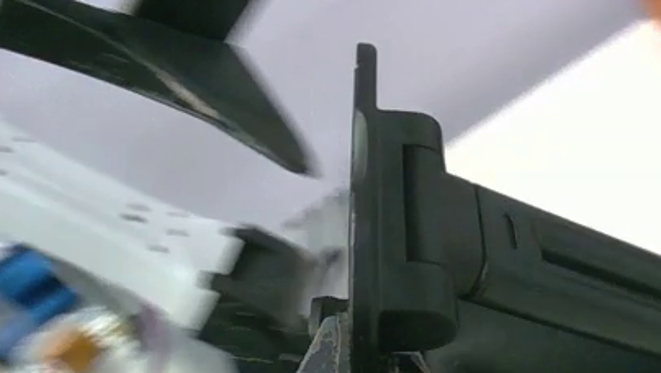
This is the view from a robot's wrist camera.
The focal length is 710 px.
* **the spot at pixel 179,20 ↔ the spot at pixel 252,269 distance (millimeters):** 225
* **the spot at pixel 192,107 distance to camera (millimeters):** 257
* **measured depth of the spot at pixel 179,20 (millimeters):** 285
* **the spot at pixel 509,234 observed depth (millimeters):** 147
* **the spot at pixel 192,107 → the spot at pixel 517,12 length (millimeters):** 566
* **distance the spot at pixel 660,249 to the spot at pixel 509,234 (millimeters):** 363
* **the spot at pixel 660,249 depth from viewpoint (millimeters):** 459
